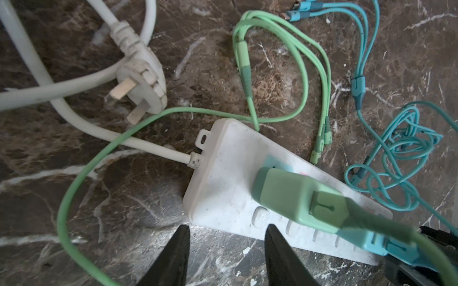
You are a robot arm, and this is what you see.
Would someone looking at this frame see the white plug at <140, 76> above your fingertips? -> Yes.
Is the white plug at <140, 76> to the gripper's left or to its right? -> Going by the photo, left.
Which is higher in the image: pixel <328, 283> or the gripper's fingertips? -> The gripper's fingertips are higher in the image.
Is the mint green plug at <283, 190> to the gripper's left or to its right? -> Going by the photo, right.
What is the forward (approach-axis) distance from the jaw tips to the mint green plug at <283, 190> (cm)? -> Close to 2.0 cm.
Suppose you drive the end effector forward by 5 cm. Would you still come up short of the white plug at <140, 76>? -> No.
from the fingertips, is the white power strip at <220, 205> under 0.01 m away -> No.
